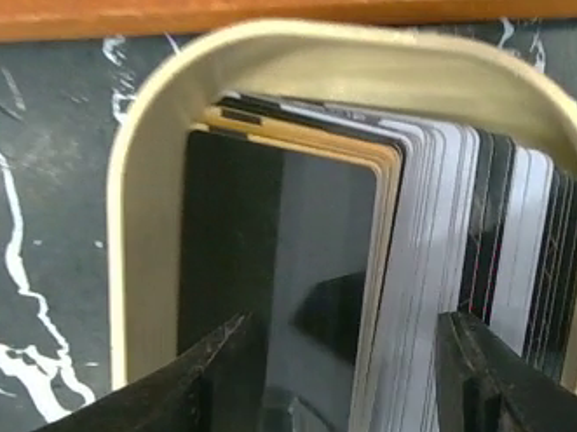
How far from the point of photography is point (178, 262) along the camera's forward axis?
167mm

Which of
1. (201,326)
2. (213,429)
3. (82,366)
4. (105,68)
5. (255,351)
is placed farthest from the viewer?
(82,366)

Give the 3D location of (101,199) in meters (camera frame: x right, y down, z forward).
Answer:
(-0.050, -0.004, 0.197)

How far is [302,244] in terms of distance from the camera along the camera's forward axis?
0.15 metres

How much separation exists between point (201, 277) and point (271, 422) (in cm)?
3.8

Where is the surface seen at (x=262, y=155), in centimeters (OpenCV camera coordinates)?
(-0.5, -1.3, 15.0)

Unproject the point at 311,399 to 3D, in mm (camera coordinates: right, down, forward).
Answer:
(5, 42, 154)

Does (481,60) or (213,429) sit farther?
(481,60)

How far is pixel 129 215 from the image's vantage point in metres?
0.15

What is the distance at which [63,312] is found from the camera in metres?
0.21

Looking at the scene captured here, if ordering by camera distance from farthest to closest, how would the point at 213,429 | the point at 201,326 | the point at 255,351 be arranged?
the point at 201,326, the point at 255,351, the point at 213,429

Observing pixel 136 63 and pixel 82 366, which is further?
pixel 82 366

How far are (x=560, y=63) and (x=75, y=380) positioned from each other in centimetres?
16.3

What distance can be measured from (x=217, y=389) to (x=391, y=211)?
59 mm

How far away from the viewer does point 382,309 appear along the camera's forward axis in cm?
15.3

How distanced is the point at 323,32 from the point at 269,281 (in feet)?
0.18

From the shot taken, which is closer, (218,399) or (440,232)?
(218,399)

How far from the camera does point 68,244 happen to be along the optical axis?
0.665 ft

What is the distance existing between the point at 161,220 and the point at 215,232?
0.040 ft

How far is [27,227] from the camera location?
205 mm

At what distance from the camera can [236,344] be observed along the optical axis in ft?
0.39

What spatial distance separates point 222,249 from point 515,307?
0.222 ft

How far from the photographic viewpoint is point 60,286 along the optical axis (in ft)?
0.68
